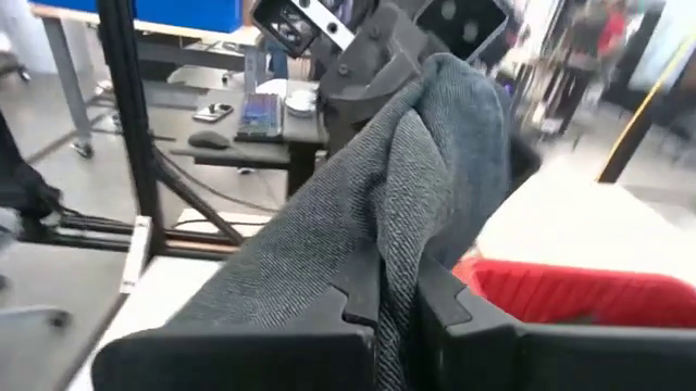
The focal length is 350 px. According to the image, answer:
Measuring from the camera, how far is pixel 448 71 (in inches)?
5.40

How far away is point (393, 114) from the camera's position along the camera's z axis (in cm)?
12.3

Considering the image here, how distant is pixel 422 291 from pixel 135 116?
0.695 metres

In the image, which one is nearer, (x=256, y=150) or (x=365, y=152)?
(x=365, y=152)

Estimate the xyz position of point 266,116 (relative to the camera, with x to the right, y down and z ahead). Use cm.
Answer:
(-32.7, -31.3, 135.5)

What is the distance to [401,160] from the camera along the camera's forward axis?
109 millimetres

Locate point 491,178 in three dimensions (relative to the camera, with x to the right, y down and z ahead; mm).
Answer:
(53, -7, 133)

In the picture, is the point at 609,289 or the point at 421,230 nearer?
the point at 421,230

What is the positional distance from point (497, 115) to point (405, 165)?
0.174 feet

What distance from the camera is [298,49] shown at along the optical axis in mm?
212

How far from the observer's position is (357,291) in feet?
0.232

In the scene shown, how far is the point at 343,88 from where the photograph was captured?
20.1cm

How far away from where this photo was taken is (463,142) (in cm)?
13.1

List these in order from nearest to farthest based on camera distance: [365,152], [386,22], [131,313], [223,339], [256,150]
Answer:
[223,339]
[365,152]
[386,22]
[131,313]
[256,150]

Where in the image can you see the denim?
(400, 255)

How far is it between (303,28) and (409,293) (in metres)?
0.181

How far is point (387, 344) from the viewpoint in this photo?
78mm

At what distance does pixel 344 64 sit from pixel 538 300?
631 millimetres
